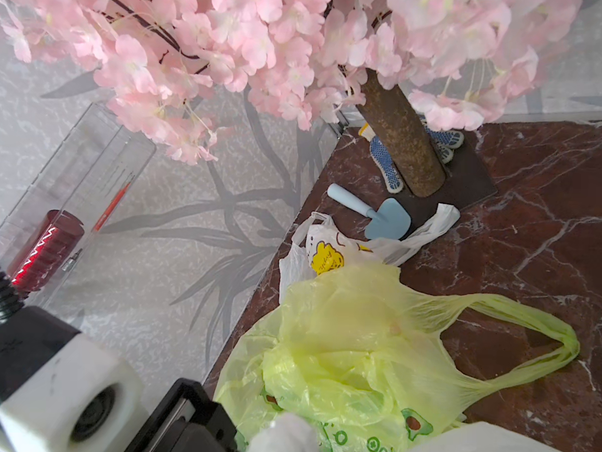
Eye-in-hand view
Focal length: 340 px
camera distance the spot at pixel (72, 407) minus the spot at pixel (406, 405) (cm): -26.1
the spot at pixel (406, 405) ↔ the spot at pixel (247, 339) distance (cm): 22.0
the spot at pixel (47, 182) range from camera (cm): 49.4
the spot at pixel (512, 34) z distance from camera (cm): 16.8
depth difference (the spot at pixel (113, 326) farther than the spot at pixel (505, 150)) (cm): 9.8
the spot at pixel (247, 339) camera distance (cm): 46.1
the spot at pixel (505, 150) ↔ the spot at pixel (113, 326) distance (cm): 69.7
